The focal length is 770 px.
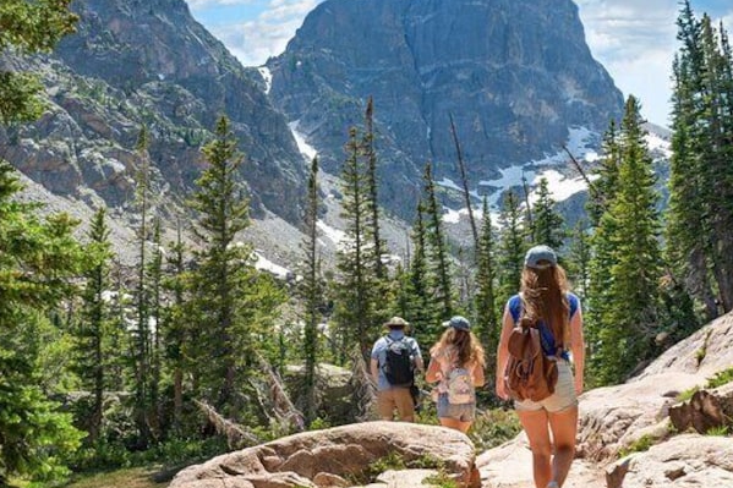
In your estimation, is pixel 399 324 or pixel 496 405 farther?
pixel 496 405

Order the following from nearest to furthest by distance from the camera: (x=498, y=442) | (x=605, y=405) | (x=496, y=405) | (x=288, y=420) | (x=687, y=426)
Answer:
1. (x=687, y=426)
2. (x=605, y=405)
3. (x=498, y=442)
4. (x=288, y=420)
5. (x=496, y=405)

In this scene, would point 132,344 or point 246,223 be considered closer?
point 246,223

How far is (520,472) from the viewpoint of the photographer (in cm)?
949

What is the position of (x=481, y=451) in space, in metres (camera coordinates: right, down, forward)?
(1.96, 3.53, 13.03)

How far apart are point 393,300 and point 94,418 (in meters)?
18.4

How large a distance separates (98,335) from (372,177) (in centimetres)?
1878

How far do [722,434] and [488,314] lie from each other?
135 ft

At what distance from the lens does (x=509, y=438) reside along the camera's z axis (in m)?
14.2

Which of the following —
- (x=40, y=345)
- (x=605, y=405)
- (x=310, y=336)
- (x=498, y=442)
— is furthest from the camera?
(x=40, y=345)

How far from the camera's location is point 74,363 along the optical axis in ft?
150

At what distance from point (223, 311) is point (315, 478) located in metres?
30.0

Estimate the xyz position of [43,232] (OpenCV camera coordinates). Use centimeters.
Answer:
(-301, -11, 735)

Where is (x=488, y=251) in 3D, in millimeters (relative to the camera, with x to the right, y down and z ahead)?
(8250, 490, 51325)

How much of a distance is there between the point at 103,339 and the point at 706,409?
44.4 m

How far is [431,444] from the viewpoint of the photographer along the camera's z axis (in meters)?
8.17

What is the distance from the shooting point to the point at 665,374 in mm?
12899

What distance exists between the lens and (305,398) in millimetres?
36629

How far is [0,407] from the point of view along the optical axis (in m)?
6.69

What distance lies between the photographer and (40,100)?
8.41 metres

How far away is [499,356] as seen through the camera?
638cm

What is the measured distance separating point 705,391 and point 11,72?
24.9 feet

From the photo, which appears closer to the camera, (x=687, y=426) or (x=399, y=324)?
(x=687, y=426)
